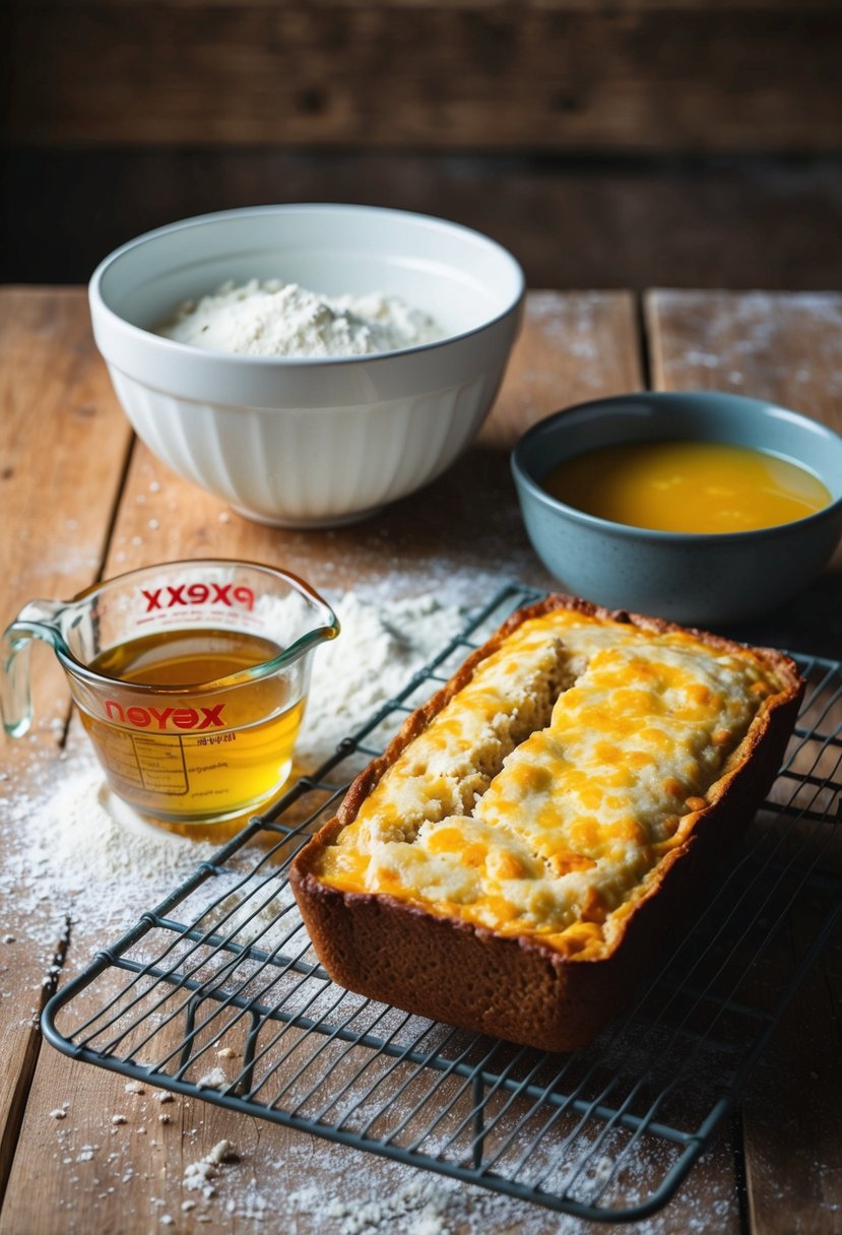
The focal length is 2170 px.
Between the baked loaf located at (545, 822) and the bowl rim located at (296, 361), the greater distance from the camera belongs to the bowl rim.
The melted butter in bowl located at (688, 485) appears at a camera distance of 109.7 centimeters.
Depth comparison of the ceramic bowl located at (308, 401) and the point at (665, 1028): the farther is the ceramic bowl located at (308, 401).
The distance from the camera to the point at (484, 569) is 112.3 centimeters.
The point at (398, 226) is at a depth of 121.5 centimeters.
Between the melted butter in bowl located at (688, 485) and the ceramic bowl located at (308, 401), the distance is 19.9 centimeters.
The depth of the point at (775, 966) is 85.4 centimeters.
